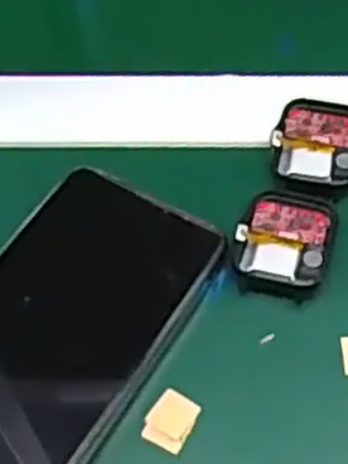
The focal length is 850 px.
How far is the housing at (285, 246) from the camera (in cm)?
34.4
